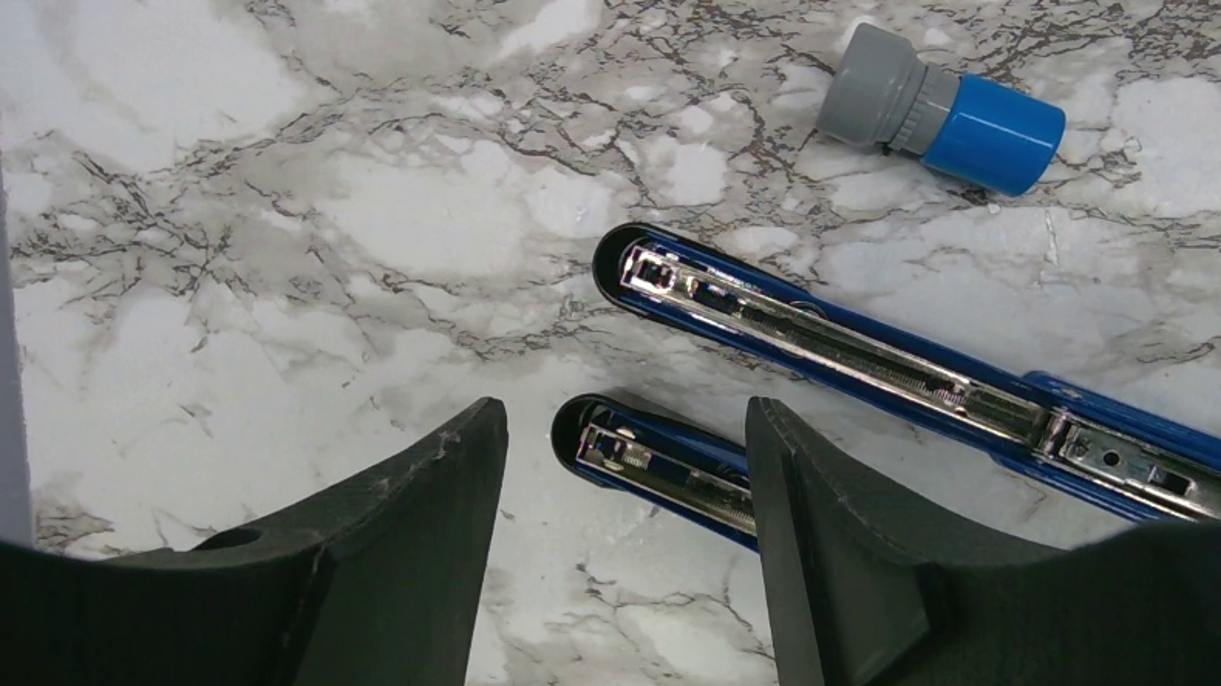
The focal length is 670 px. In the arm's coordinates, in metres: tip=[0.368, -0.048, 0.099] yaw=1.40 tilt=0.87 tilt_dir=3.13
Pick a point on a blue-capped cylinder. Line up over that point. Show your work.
Blue-capped cylinder: at (980, 133)
Spot straight below the gripper: (682, 378)
Error right in the image: about 0.089 m
Error up in the image: about 0.072 m
Image right, in the arm's axes = (cos(yaw), sin(yaw)) = (cos(1.40), sin(1.40)) = (0.170, 0.985)
Image up, in the arm's axes = (-sin(yaw), cos(yaw)) = (-0.985, 0.170)
Move = error right * image right + error up * image up = 0.089 * (0.170, 0.985) + 0.072 * (-0.985, 0.170) = (-0.056, 0.100) m
Target = tip + move = (0.368, -0.048) + (-0.056, 0.100) = (0.312, 0.052) m
Length of the move = sqrt((-0.056)^2 + 0.100^2) = 0.115 m
Lined up already (within 0.02 m)? 0.115 >= 0.02, so no
